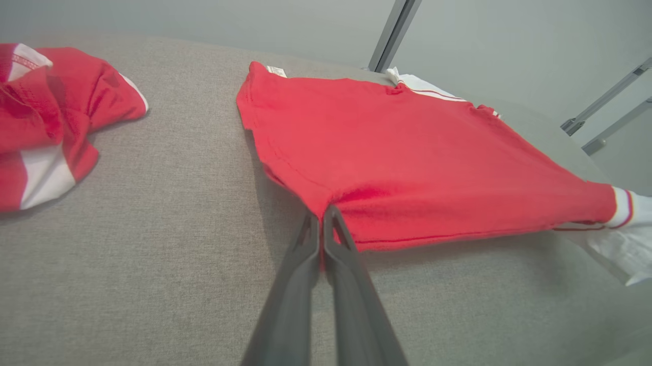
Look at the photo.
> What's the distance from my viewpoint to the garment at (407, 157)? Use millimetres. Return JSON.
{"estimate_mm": 283}
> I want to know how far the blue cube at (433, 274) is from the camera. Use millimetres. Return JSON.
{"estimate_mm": null}
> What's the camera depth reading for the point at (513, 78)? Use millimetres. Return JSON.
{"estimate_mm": 849}
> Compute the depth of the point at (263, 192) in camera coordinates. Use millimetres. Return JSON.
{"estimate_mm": 235}
